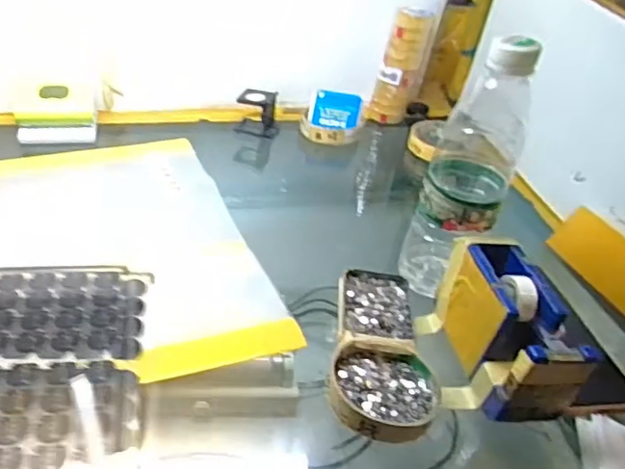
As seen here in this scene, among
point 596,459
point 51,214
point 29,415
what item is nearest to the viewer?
point 29,415

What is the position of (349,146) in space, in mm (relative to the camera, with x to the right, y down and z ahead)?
(43, -122, 821)

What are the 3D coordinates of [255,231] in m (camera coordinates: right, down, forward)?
(-0.100, -0.004, 0.923)

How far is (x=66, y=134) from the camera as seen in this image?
0.696 m

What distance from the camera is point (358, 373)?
0.457 meters

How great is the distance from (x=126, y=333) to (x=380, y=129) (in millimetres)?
561

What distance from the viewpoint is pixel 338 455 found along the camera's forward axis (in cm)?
60.8

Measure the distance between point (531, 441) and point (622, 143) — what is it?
1.107ft

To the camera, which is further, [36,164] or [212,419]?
[36,164]

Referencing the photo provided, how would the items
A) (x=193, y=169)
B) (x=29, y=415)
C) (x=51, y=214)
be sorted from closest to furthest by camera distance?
(x=29, y=415)
(x=51, y=214)
(x=193, y=169)

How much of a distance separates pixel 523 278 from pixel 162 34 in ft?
1.985

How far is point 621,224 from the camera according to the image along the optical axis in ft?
2.055

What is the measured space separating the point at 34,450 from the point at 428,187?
0.377m

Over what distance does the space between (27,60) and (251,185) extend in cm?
38.3

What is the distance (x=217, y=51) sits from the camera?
84.5 centimetres

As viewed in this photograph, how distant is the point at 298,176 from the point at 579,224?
14.84 inches

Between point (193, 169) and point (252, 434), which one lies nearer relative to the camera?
point (252, 434)

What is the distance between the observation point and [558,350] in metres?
0.413

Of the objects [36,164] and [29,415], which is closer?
[29,415]

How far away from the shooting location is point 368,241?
3.079 ft

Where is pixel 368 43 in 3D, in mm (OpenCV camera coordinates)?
(70, -271, 848)

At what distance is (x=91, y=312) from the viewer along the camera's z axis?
1.515 feet

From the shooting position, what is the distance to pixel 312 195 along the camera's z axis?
886mm
